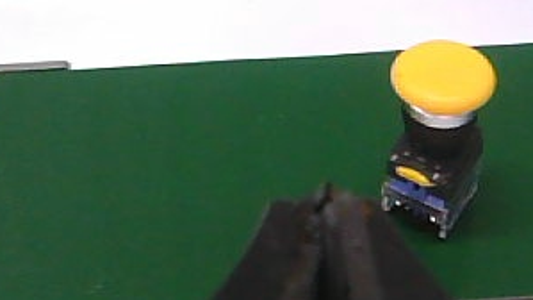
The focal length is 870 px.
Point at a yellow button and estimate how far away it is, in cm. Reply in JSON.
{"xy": [444, 77], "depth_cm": 32.3}
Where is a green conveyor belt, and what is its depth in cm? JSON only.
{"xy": [88, 199], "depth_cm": 37.2}
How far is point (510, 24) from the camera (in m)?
0.572
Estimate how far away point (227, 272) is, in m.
0.343
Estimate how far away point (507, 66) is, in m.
0.435
